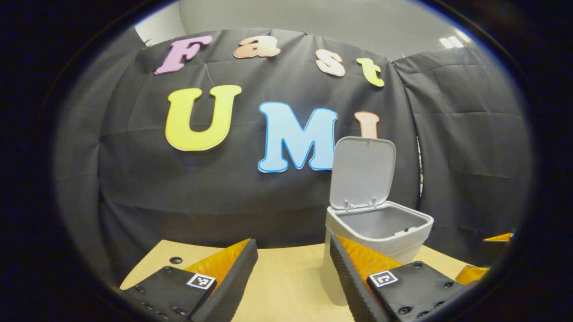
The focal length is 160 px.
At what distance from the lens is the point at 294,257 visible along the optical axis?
1.811 feet

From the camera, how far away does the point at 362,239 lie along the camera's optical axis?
219 millimetres

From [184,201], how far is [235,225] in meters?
0.258

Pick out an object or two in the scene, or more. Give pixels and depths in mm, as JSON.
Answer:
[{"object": "bin", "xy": [376, 230], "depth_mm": 406}]

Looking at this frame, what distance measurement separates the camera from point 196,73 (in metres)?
0.607

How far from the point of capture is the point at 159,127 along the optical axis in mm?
562

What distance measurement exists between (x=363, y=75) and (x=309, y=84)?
424 mm

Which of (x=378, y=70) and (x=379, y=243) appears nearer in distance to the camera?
(x=379, y=243)

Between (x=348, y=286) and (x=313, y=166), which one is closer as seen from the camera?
(x=348, y=286)

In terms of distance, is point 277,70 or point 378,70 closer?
point 277,70

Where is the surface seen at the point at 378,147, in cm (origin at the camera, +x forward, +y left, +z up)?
(41.5, -26.9, 4.8)

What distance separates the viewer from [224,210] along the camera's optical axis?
61.5 cm

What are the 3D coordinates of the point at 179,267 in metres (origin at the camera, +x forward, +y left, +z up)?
(0.377, 0.414, -0.451)

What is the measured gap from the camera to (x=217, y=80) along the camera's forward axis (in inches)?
25.00

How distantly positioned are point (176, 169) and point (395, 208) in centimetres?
83.5

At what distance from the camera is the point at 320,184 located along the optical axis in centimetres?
70.0

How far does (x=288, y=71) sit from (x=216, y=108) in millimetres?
411

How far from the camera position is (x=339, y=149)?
391 mm
